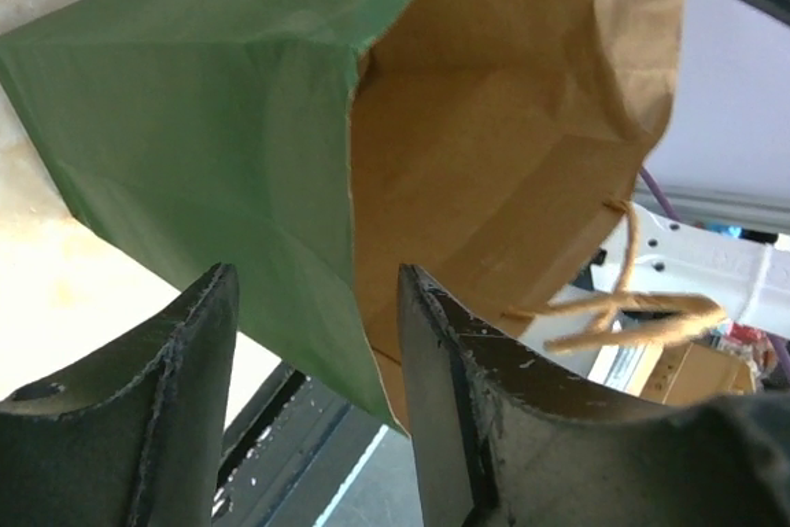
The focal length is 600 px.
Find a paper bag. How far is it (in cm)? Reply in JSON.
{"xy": [469, 2], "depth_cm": 30.0}
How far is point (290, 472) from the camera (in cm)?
50.5
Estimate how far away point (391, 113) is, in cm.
34.3
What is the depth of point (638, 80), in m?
0.252
